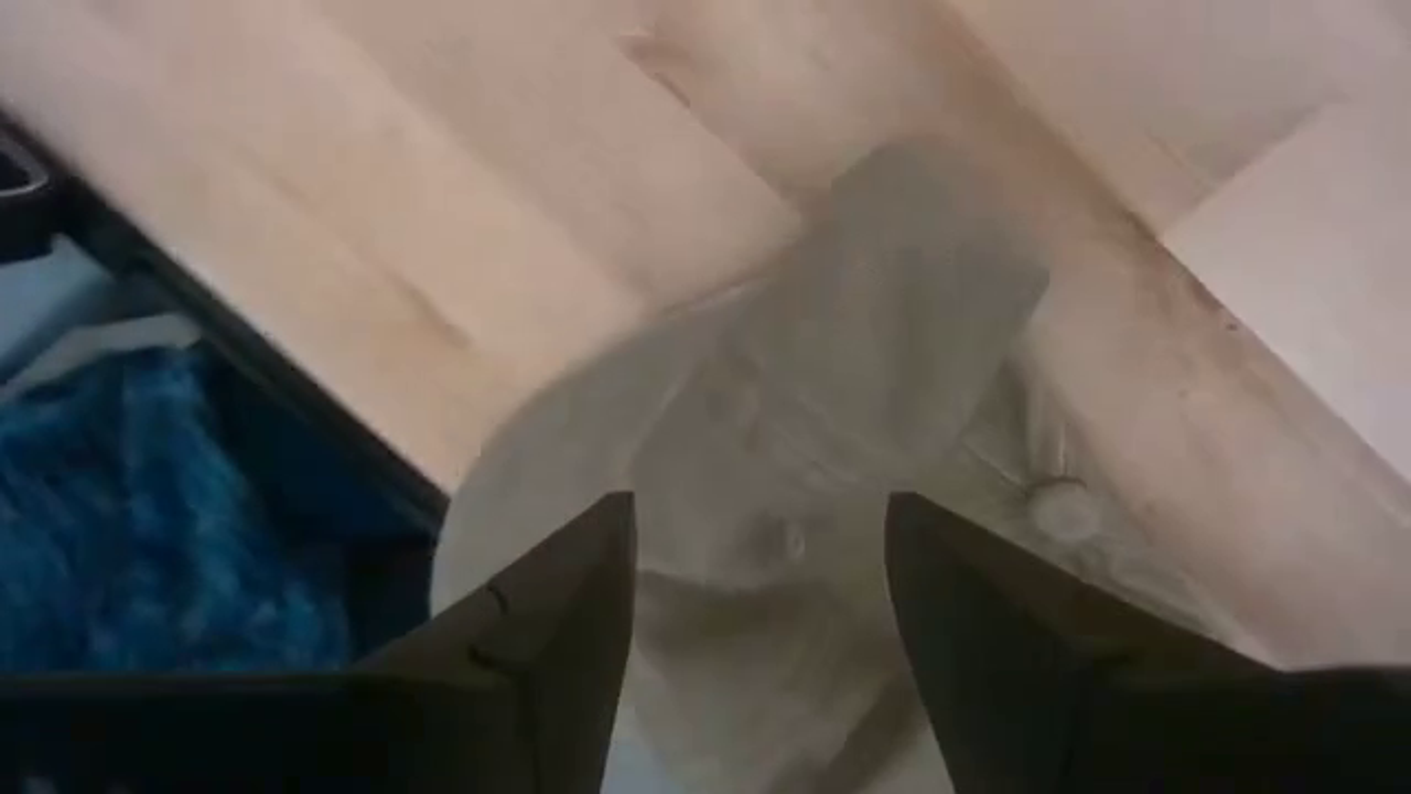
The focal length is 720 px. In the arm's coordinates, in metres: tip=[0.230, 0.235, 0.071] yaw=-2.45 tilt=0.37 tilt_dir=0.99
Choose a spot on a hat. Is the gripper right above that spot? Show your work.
Hat: pixel (863, 331)
Going straight down, the gripper lands at: (849, 355)
Gap right in the image: about 0.003 m
Gap up in the image: about 0.005 m
Image right, in the arm's axes = (cos(yaw), sin(yaw)) = (cos(-2.45), sin(-2.45)) = (-0.770, -0.638)
Image up, in the arm's axes = (-sin(yaw), cos(yaw)) = (0.638, -0.770)
Move = gap right * image right + gap up * image up = 0.003 * (-0.770, -0.638) + 0.005 * (0.638, -0.770) = (0.001, -0.006) m
Goal = tip + move = (0.230, 0.235) + (0.001, -0.006) = (0.231, 0.229) m
Length of the move = sqrt(0.001^2 + (-0.006)^2) = 0.006 m
Lined up (within 0.02 m)? 0.006 < 0.02, so yes
